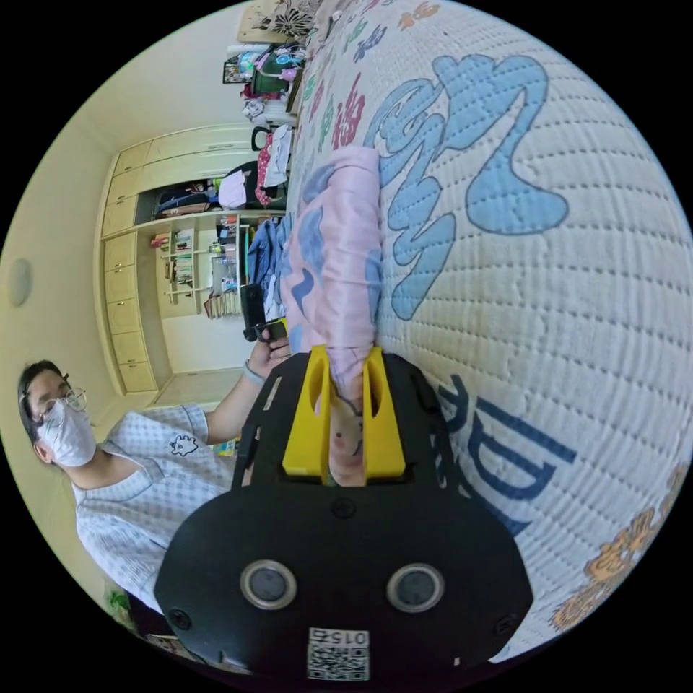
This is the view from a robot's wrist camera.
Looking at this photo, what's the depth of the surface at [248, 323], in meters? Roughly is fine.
0.39 m.
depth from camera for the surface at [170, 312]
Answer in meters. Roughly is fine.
2.06 m.
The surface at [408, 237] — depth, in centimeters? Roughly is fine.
9 cm.
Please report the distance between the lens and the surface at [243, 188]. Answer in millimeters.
1122 mm.
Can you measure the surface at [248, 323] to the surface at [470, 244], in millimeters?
409 mm.
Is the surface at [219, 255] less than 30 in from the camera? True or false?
False.
